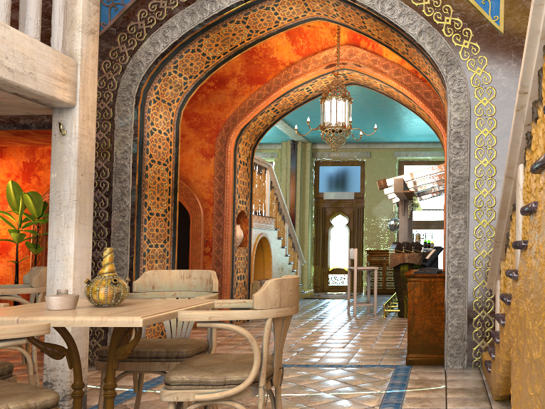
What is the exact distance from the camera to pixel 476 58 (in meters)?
6.63

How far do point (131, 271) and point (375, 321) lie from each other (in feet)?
16.4

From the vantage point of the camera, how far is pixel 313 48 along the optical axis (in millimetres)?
10317

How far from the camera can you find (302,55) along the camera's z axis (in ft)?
34.2

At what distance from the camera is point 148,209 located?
787 cm

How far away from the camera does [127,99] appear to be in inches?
299

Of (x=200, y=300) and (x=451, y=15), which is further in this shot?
(x=451, y=15)

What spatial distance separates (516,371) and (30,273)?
4.64m

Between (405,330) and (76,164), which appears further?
(405,330)

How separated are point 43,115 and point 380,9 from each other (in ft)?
13.4

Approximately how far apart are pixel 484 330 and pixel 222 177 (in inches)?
223

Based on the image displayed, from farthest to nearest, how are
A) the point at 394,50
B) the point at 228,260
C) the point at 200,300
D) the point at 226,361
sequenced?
1. the point at 228,260
2. the point at 394,50
3. the point at 200,300
4. the point at 226,361

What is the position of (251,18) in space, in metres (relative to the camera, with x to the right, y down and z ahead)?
(-0.26, -2.27, 7.78)

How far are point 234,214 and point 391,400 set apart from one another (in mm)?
6071

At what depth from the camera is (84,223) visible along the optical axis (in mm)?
5469

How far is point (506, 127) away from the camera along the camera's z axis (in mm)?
6478

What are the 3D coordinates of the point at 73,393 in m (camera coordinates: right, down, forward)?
(-1.06, 1.07, 3.72)

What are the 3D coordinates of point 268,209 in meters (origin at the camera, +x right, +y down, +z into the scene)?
(-0.03, 0.11, 13.09)

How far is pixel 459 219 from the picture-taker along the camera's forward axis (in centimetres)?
645

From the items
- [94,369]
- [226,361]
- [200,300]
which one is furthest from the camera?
[94,369]

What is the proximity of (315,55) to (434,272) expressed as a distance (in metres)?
5.03

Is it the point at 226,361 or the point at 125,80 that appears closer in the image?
the point at 226,361

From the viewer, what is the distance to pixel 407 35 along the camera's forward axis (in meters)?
6.86
